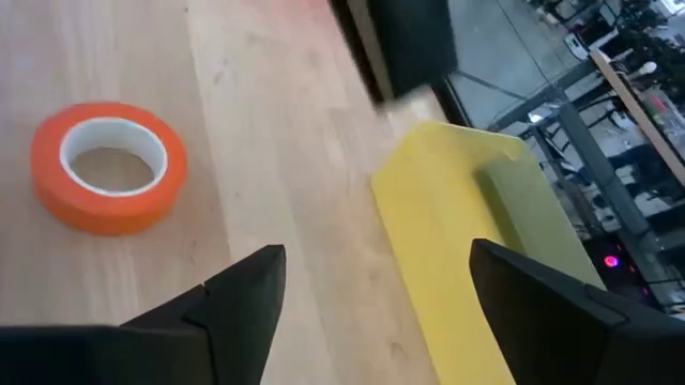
Figure out whether the orange tape roll located at (107, 166) lies left or right of the hand.
[A] right
[B] left
[B]
by how far is the orange tape roll located at (107, 166) above or below the gripper axis in the wrist cam image
I need it in inches.
up: 0.3 in
Checking: how far is the orange tape roll located at (107, 166) from my camera right now?
[A] 56.6 in
[B] 7.0 in
[C] 28.2 in
[D] 14.1 in
[B]
